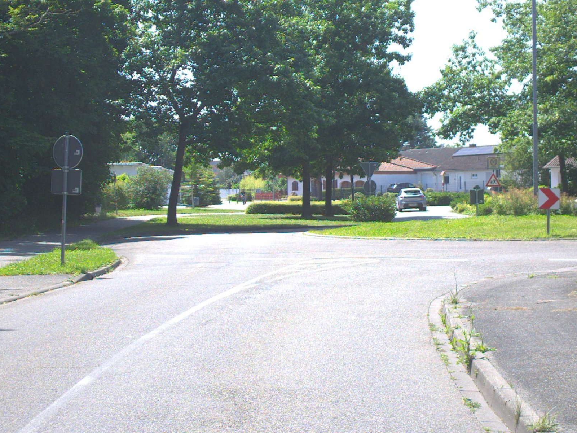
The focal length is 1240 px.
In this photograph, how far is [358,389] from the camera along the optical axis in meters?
9.54

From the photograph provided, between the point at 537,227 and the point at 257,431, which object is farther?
the point at 537,227

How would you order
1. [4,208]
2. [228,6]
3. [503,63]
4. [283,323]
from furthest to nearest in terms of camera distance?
[503,63] → [228,6] → [4,208] → [283,323]

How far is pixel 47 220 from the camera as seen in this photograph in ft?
139

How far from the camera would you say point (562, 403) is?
8360mm

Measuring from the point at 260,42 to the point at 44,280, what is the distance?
23122 mm

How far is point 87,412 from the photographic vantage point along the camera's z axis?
8.39m

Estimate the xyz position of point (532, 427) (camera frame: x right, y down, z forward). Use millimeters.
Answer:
(1496, 1281, 7601)

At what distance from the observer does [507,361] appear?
10393 mm

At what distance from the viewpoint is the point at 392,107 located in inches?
2274

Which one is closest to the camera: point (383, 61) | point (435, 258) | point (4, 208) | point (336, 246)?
point (435, 258)

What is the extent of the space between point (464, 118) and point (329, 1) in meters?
9.58

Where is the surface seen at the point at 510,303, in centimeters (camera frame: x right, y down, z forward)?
(270, 105, 1504)

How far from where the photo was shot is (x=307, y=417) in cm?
832

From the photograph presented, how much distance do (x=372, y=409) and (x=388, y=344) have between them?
3.70 metres

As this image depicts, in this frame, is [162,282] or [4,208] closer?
[162,282]

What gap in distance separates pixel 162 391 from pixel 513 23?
2091 inches

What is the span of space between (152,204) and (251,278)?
2277 inches

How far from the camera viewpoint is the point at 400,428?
317 inches

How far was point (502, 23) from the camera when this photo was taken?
2375 inches

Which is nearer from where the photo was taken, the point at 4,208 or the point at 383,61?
the point at 4,208

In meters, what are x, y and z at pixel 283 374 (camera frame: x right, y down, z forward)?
(-0.04, 1.31, 10.32)

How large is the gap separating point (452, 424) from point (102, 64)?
1242 inches
